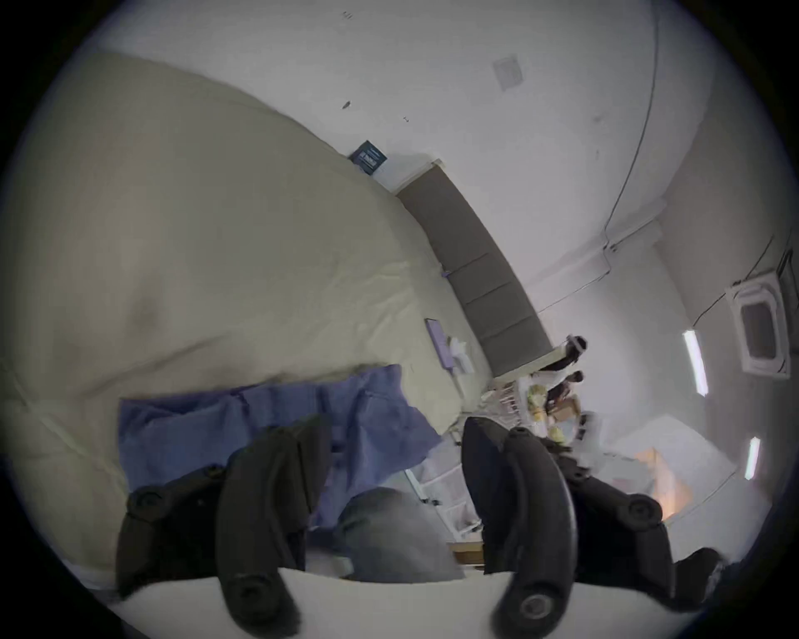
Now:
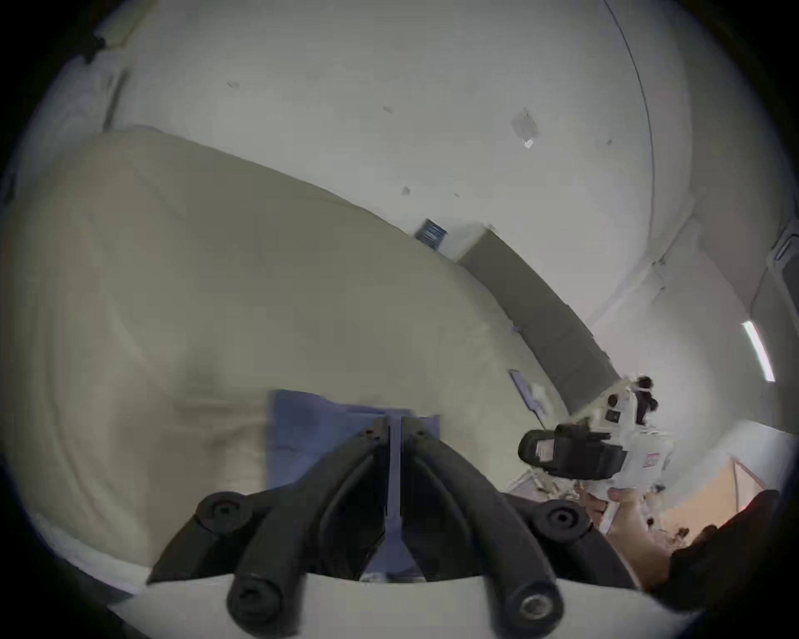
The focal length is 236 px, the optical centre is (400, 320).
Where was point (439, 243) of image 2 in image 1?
[375, 169]
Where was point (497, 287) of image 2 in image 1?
[432, 226]
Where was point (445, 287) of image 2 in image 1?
[366, 213]
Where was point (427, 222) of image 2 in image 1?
[366, 144]
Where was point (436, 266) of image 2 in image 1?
[363, 190]
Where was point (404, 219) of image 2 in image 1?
[339, 137]
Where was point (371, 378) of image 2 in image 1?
[201, 315]
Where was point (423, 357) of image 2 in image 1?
[298, 290]
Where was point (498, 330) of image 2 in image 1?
[422, 272]
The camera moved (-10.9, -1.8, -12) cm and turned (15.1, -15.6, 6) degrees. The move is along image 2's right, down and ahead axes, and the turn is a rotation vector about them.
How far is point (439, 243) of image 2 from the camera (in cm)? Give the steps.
Match in image 1: (375, 169)
Lens distortion: too large to triangulate
Estimated depth ≈ 143.1 cm
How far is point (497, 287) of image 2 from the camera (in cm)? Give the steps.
Match in image 1: (432, 226)
Lens distortion: small
Corrected for the turn = (432, 226) rotated by (-15.1, 15.6, -6) degrees = (490, 283)
Shift in x = 490 - 497 = -7 px, too small to triangulate
Estimated depth ≈ 123.2 cm
